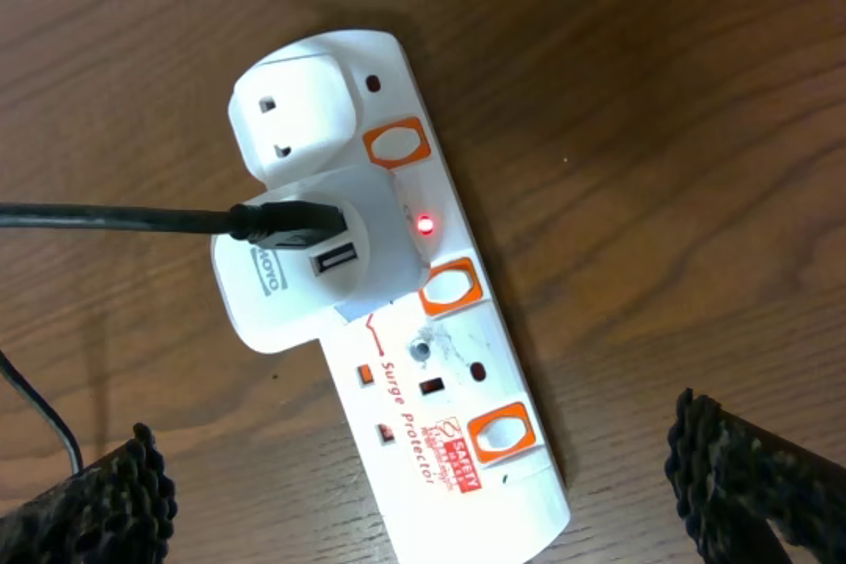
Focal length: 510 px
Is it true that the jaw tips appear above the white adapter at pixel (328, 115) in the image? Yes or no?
No
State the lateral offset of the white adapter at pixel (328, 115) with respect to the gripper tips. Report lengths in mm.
left: 26
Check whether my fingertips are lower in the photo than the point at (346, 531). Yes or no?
No
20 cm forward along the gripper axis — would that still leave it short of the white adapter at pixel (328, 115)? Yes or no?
No
